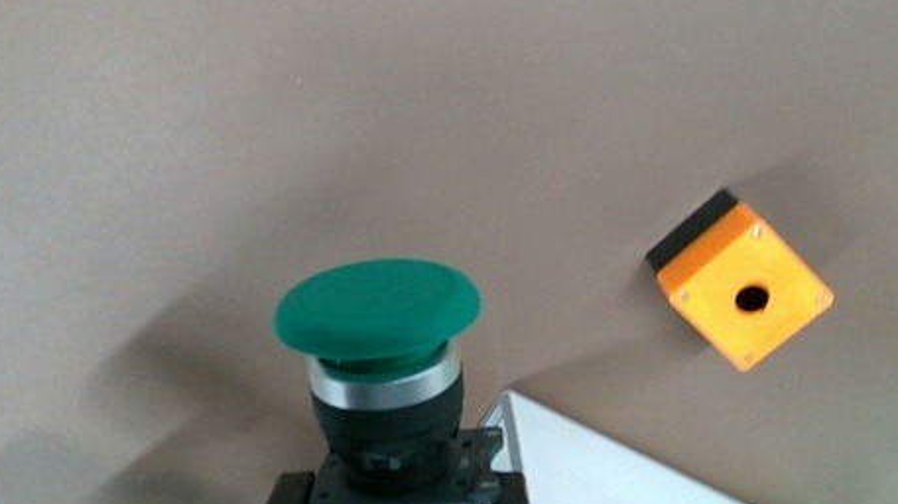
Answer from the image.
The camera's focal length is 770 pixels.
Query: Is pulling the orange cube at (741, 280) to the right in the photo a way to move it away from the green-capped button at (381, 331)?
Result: Yes.
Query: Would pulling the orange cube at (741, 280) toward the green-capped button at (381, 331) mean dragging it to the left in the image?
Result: Yes.
